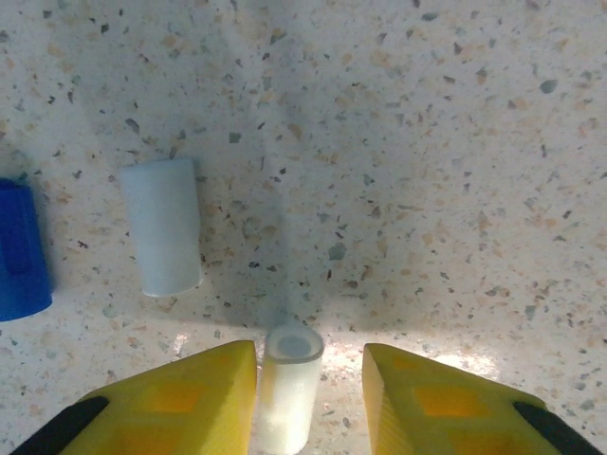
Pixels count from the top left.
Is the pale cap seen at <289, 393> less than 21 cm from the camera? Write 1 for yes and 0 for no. 1
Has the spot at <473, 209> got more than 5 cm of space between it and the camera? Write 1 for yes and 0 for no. 1
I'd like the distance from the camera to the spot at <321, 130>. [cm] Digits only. 8.9
